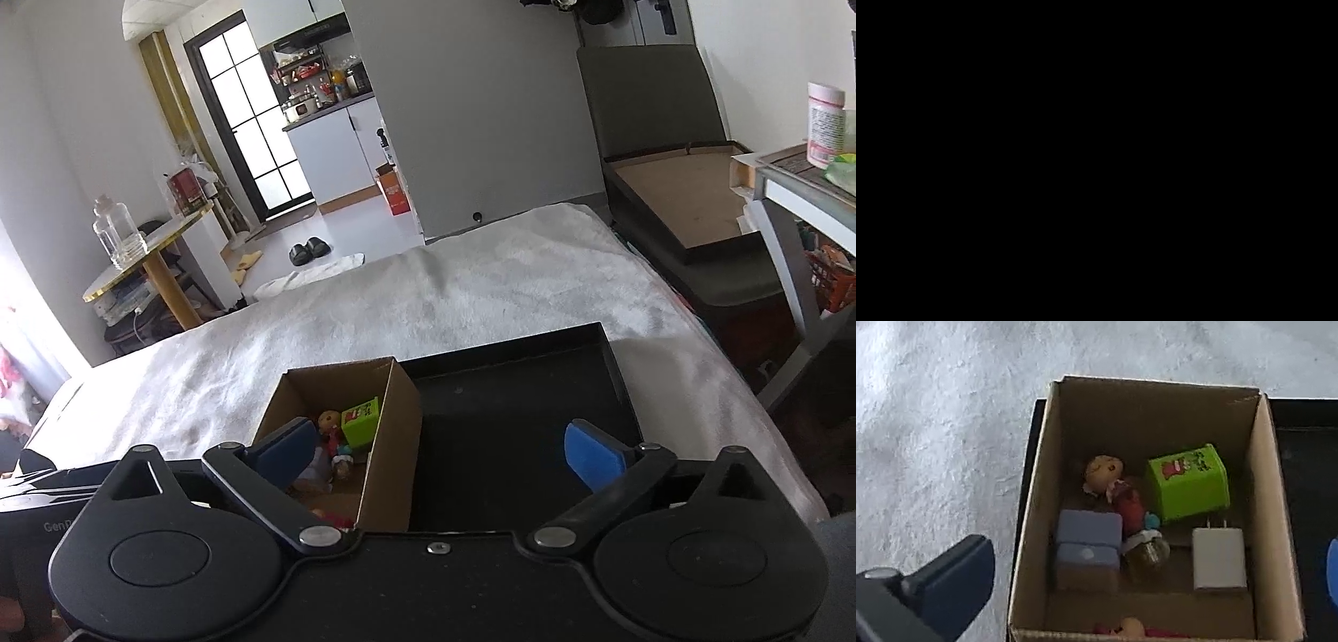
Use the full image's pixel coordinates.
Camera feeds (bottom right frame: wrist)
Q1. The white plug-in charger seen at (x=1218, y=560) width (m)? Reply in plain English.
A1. The breadth of the white plug-in charger seen at (x=1218, y=560) is about 0.035 metres.

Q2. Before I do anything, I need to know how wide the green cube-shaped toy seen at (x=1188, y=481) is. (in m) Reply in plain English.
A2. The green cube-shaped toy seen at (x=1188, y=481) measures 0.057 metres across.

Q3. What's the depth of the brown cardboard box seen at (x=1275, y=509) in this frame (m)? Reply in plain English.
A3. The brown cardboard box seen at (x=1275, y=509) appears at a camera distance of 0.344 metres.

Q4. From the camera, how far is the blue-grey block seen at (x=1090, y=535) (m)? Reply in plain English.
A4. Looking through the camera, the blue-grey block seen at (x=1090, y=535) is about 0.368 metres away.

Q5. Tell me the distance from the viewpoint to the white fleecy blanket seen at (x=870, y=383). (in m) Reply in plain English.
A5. Looking through the camera, the white fleecy blanket seen at (x=870, y=383) is about 0.549 metres away.

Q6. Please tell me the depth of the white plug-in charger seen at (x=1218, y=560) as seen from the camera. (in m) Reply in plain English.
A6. The z-distance from the camera to the white plug-in charger seen at (x=1218, y=560) is 0.380 metres.

